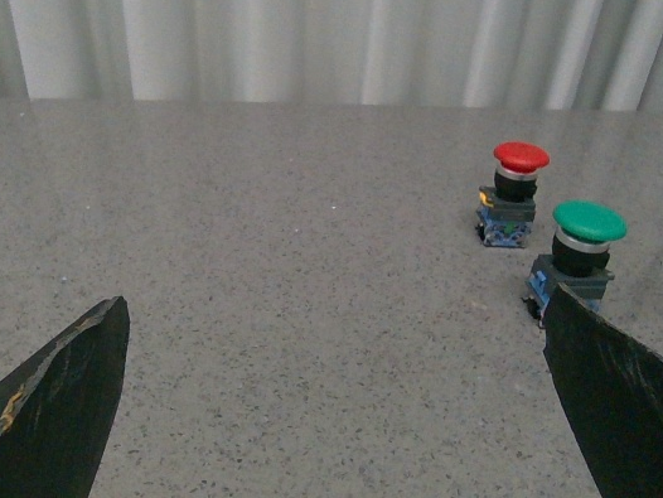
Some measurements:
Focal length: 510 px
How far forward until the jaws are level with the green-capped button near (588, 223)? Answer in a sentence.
The approach-axis offset between the TCP and the green-capped button near (588, 223) is 6.3 in.
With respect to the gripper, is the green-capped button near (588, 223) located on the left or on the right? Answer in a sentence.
In the photo, the green-capped button near (588, 223) is found to the right of the gripper.
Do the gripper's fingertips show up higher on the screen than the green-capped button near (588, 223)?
No.
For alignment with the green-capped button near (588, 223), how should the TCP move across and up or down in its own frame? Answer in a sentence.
Aligning the claw with the green-capped button near (588, 223) in the gripper frame takes 6.5 in right and 3.2 in down.
